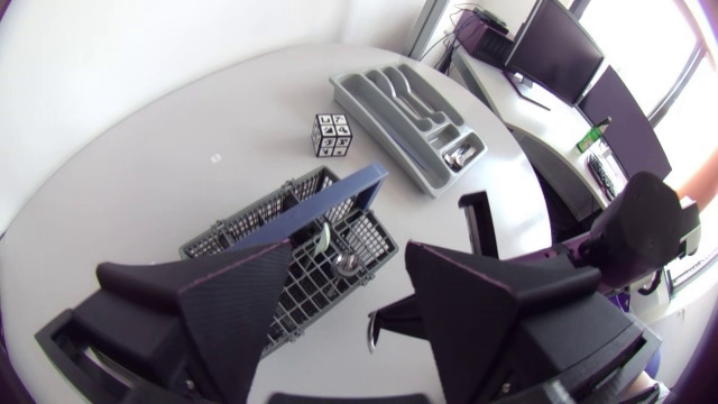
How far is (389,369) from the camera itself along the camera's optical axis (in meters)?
0.313

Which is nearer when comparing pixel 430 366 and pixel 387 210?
pixel 430 366

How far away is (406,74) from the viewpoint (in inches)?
27.38

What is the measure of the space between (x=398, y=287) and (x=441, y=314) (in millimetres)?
343

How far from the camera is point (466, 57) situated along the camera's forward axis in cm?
104.4

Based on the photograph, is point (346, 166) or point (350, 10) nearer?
point (346, 166)

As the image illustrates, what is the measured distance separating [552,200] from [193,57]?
2817mm

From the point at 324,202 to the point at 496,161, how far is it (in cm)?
63.7

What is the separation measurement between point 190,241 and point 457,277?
27.5 centimetres

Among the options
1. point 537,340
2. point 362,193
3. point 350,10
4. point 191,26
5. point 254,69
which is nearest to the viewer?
point 537,340

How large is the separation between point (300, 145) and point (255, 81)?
239 millimetres

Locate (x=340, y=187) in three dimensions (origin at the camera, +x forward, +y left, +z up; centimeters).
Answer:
(21.0, 0.7, -0.4)

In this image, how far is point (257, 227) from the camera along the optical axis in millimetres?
306

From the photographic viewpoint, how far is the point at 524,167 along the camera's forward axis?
2.228 feet

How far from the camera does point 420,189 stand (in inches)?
20.19

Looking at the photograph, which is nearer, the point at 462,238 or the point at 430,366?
the point at 430,366

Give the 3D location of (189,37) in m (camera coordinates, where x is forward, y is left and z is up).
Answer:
(0.437, 0.373, 0.341)

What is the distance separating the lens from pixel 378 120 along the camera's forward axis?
1.940 feet

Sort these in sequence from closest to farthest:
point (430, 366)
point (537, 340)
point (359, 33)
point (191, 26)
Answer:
point (537, 340)
point (430, 366)
point (191, 26)
point (359, 33)

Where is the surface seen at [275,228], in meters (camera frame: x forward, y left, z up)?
(0.176, 0.052, -0.032)

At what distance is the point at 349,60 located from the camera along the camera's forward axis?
722 millimetres

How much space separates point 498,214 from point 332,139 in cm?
42.9

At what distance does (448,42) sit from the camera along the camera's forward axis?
124.4 centimetres
